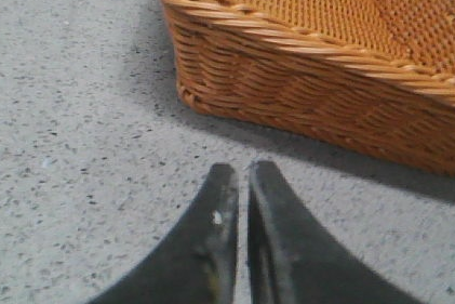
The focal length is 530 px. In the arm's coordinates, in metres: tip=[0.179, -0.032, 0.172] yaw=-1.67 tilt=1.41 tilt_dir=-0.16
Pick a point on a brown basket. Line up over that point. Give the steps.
Brown basket: at (322, 71)
Spot straight below the gripper: below the picture
Offset right in the picture ≈ 0.044 m
Offset up in the picture ≈ 0.116 m
Picture right, in the arm's axes = (cos(yaw), sin(yaw)) = (cos(-1.67), sin(-1.67)) = (-0.099, -0.995)
Picture up, in the arm's axes = (-sin(yaw), cos(yaw)) = (0.995, -0.099)
Move = offset right · picture right + offset up · picture up = 0.044 · (-0.099, -0.995) + 0.116 · (0.995, -0.099) = (0.111, -0.055) m
New position = tip + move = (0.179, -0.032) + (0.111, -0.055) = (0.290, -0.087) m
Length of the move = √(0.111² + (-0.055)²) = 0.124 m
Lined up already (within 0.02 m)? 0.124 ≥ 0.02, so no
